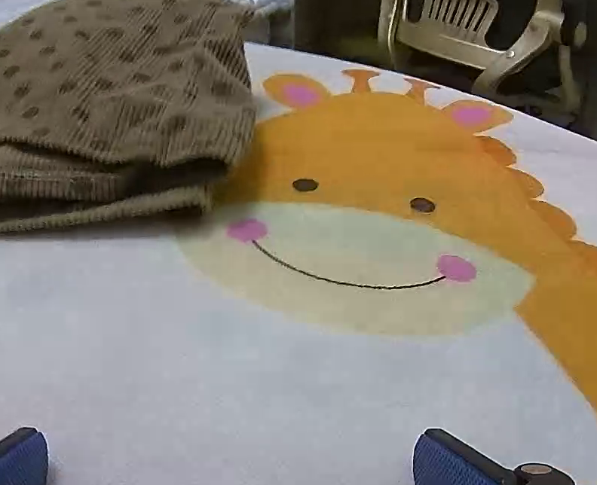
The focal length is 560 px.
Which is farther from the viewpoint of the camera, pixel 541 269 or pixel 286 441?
pixel 541 269

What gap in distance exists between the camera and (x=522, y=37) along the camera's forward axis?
3.203ft

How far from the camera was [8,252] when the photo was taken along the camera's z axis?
0.757 ft

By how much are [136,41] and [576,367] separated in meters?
0.30

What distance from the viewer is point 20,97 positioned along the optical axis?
0.917 ft

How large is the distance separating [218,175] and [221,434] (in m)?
0.13

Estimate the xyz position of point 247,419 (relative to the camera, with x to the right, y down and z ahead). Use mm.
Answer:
(-15, 54, 166)

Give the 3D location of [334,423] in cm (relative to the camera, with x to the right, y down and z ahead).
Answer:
(1.2, 5.5, 16.6)

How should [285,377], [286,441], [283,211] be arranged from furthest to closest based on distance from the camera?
[283,211] > [285,377] > [286,441]

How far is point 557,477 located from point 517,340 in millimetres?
125

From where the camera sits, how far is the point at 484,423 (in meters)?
0.17

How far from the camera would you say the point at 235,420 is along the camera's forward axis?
0.17 meters

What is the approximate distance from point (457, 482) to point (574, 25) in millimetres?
1036

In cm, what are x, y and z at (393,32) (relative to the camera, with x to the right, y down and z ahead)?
(22.4, -47.9, 120.7)

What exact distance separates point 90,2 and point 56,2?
27 millimetres

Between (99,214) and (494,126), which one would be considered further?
(494,126)

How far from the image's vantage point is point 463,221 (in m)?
0.27

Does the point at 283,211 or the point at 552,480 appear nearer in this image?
the point at 552,480

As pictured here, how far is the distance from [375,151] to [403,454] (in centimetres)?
20.7

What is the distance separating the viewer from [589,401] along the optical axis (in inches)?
6.88

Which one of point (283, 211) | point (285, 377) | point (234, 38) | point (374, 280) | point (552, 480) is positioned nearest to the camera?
point (552, 480)

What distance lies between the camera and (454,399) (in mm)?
177

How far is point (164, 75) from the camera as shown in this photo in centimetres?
31.0
